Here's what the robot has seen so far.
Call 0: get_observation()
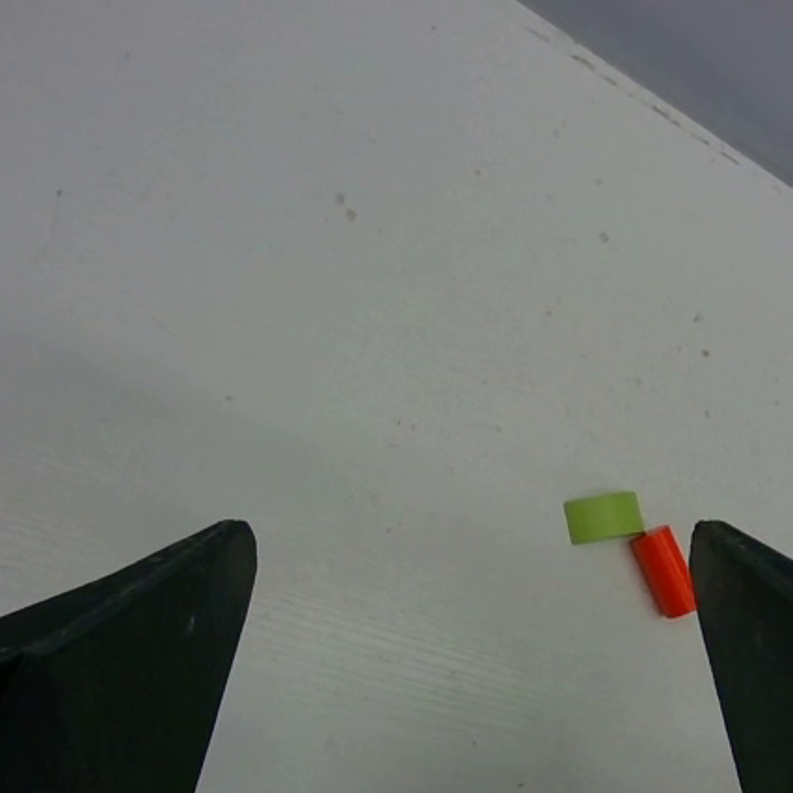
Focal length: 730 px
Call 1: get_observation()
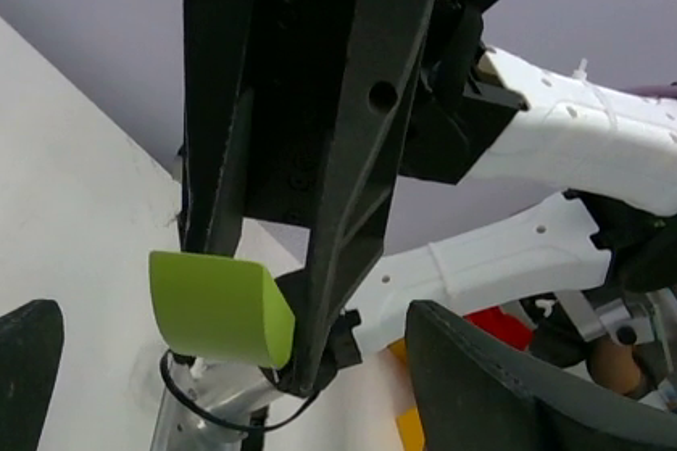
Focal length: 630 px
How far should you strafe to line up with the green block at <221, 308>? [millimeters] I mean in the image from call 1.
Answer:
1 mm left
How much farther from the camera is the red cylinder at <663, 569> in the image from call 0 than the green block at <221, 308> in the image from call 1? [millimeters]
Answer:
280 mm
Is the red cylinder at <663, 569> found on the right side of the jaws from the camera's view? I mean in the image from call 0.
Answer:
yes
